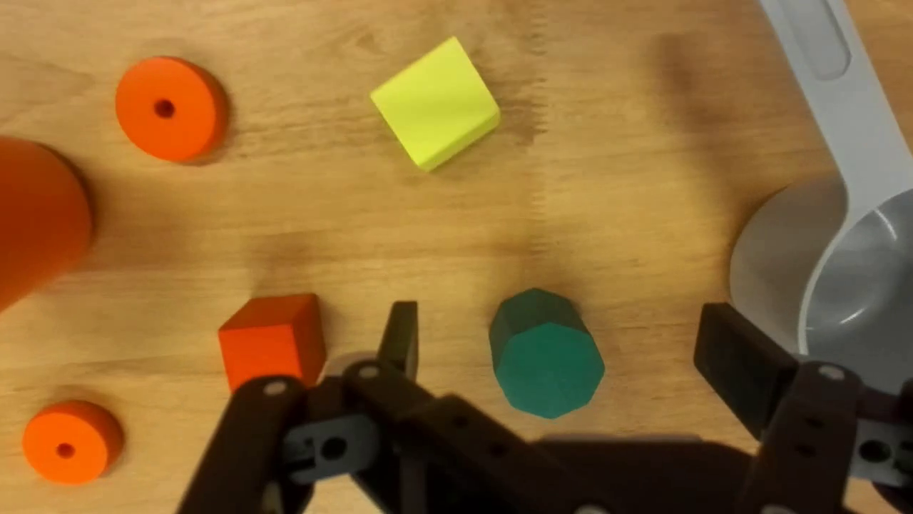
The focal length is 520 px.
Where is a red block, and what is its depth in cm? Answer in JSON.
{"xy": [263, 353], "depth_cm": 18.8}
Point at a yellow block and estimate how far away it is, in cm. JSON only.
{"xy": [436, 103], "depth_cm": 17.3}
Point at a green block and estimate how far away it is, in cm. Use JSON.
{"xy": [549, 368], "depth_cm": 18.6}
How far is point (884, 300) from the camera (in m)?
0.218
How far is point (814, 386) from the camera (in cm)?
10.9
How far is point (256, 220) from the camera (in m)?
0.210
